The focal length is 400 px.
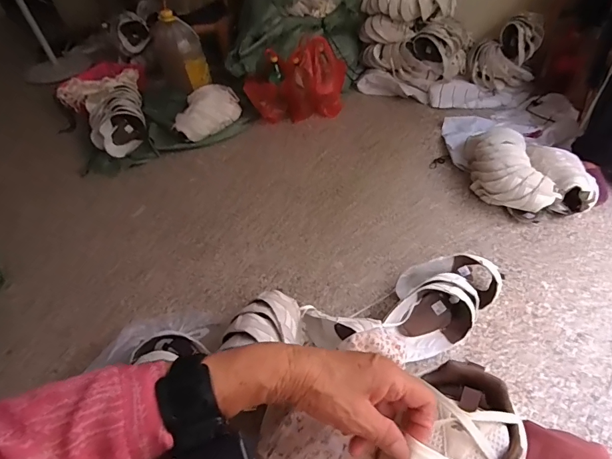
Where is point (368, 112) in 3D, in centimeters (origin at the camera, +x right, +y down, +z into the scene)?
(26.6, -49.6, 166.6)

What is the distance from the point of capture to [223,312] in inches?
40.91

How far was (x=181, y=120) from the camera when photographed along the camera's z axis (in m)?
1.51

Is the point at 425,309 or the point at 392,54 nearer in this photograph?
the point at 425,309

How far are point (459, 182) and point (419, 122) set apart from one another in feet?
1.32

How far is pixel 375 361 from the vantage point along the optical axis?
312 millimetres

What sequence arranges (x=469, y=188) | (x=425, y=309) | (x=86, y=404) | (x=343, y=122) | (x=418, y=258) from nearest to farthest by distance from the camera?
(x=86, y=404) < (x=425, y=309) < (x=418, y=258) < (x=469, y=188) < (x=343, y=122)

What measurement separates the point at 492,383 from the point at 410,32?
1670 millimetres

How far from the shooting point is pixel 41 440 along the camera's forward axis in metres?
0.26

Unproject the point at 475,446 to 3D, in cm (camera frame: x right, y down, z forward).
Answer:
(14.5, 18.4, 32.5)

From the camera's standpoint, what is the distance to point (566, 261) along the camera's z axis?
3.235 feet

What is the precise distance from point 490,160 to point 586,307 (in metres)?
0.46

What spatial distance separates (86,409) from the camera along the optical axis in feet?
0.87

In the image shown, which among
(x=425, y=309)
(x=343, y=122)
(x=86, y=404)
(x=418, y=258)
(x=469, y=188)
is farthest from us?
(x=343, y=122)

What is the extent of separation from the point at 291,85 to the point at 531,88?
1.08m

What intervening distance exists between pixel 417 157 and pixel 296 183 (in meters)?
0.45

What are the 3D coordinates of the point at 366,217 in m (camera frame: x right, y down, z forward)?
(0.189, -0.038, 1.219)

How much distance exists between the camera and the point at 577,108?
1.40 m

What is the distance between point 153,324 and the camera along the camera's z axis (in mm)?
976

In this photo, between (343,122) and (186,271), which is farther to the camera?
(343,122)

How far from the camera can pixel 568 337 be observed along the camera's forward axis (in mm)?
840

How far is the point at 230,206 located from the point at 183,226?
0.16 meters

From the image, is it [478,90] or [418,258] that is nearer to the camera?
[418,258]
